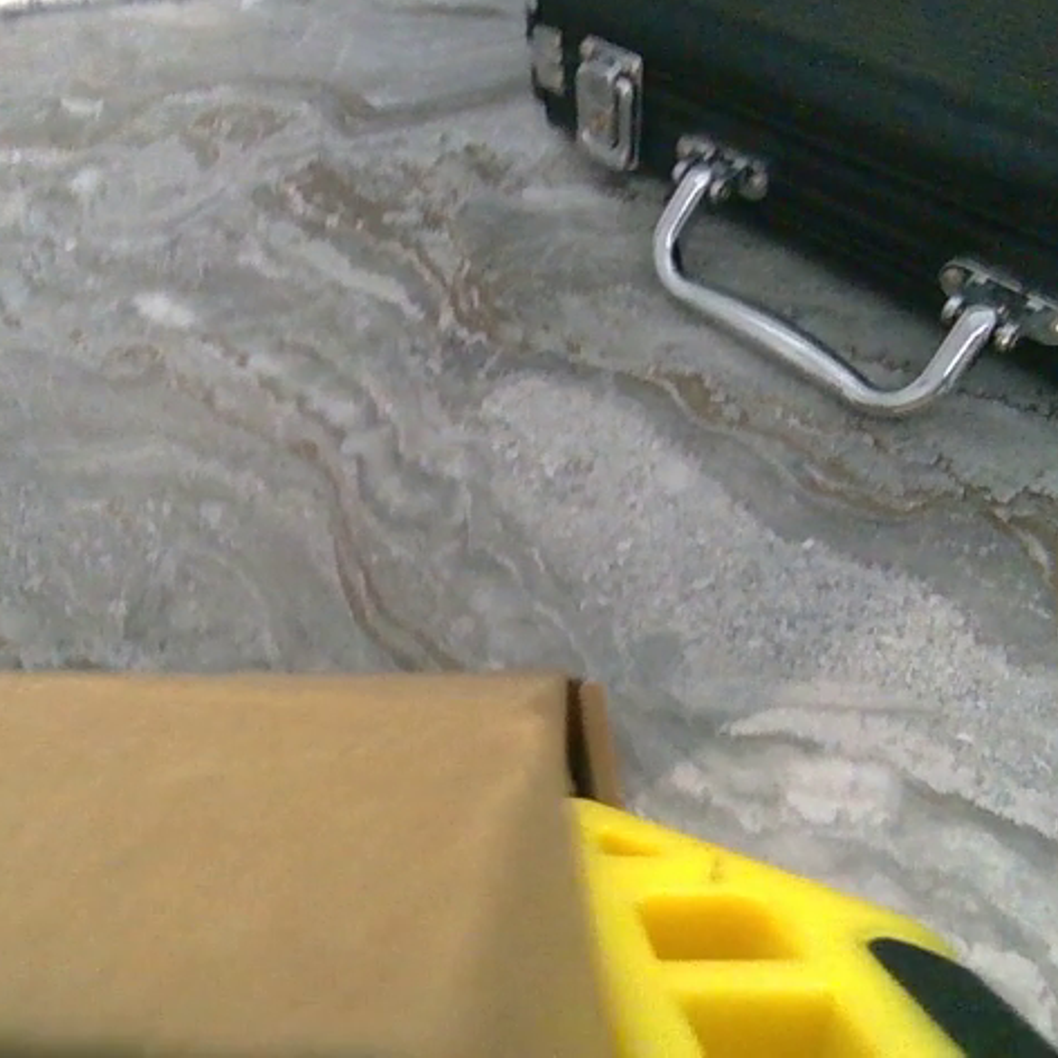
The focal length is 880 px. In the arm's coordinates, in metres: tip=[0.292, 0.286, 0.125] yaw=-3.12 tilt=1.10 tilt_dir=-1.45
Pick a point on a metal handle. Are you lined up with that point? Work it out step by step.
Metal handle: at (991, 308)
Where the gripper would land if it went straight down: (565, 1006)
Gap right in the image ≈ 0.126 m
Gap up in the image ≈ 0.147 m
Image right, in the arm's axes = (cos(yaw), sin(yaw)) = (cos(-3.12), sin(-3.12)) = (-1.000, -0.022)
Image up, in the arm's axes = (-sin(yaw), cos(yaw)) = (0.022, -1.000)
Move = gap right × image right + gap up × image up = 0.126 × (-1.000, -0.022) + 0.147 × (0.022, -1.000) = (-0.123, -0.150) m
New position = tip + move = (0.292, 0.286) + (-0.123, -0.150) = (0.169, 0.136) m
Length of the move = √((-0.123)² + (-0.150)²) = 0.194 m
Lined up (within 0.02 m)? 0.194 ≥ 0.02, so no
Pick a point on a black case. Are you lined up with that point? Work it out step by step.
Black case: at (931, 122)
Where the gripper would land if it went straight down: (565, 1006)
Gap right in the image ≈ 0.117 m
Gap up in the image ≈ 0.183 m
Image right, in the arm's axes = (cos(yaw), sin(yaw)) = (cos(-3.12), sin(-3.12)) = (-1.000, -0.022)
Image up, in the arm's axes = (-sin(yaw), cos(yaw)) = (0.022, -1.000)
Move = gap right × image right + gap up × image up = 0.117 × (-1.000, -0.022) + 0.183 × (0.022, -1.000) = (-0.113, -0.186) m
New position = tip + move = (0.292, 0.286) + (-0.113, -0.186) = (0.179, 0.100) m
Length of the move = √((-0.113)² + (-0.186)²) = 0.218 m
Lined up (within 0.02 m)? 0.218 ≥ 0.02, so no
